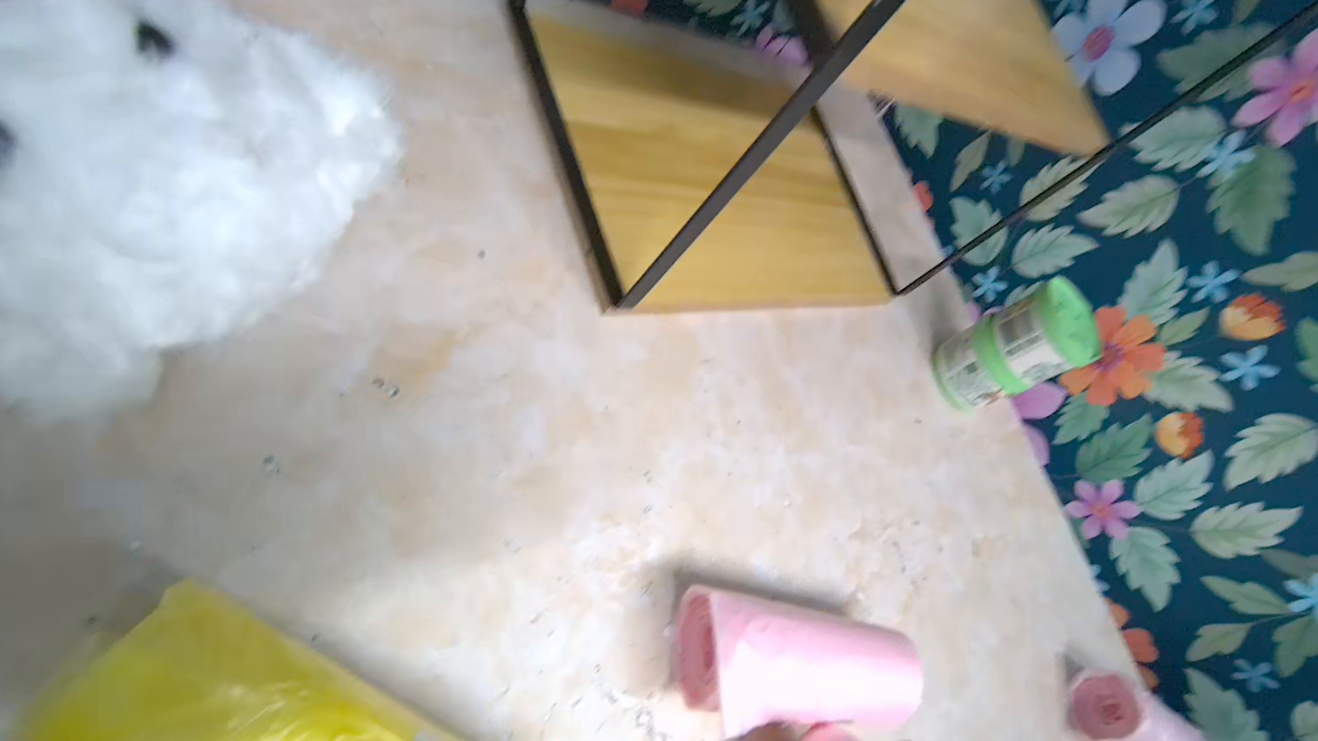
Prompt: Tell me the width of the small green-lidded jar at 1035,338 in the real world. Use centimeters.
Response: approximately 6.5 cm

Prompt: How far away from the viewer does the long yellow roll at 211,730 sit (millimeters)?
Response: approximately 155 mm

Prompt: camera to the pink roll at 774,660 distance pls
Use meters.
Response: approximately 0.267 m

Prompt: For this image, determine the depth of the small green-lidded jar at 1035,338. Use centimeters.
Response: approximately 45.4 cm

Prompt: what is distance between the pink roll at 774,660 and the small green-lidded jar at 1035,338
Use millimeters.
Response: approximately 346 mm

